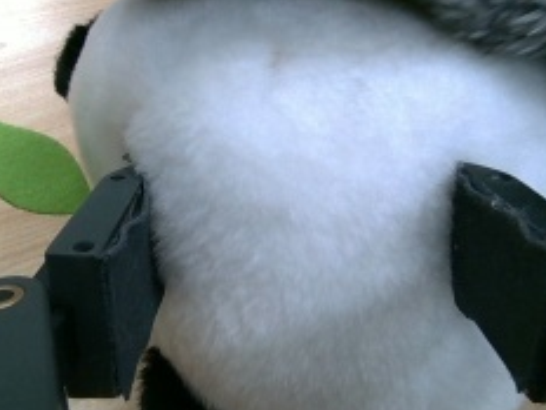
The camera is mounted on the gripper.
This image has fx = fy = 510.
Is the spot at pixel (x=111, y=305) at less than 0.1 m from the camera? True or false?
True.
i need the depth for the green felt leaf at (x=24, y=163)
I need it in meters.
0.179 m.
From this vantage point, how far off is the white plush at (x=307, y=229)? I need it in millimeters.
78 mm.
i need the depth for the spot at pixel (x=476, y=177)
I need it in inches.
3.2 in.
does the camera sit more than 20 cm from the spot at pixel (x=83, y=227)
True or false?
False.
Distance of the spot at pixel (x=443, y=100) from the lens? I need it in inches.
3.4 in.
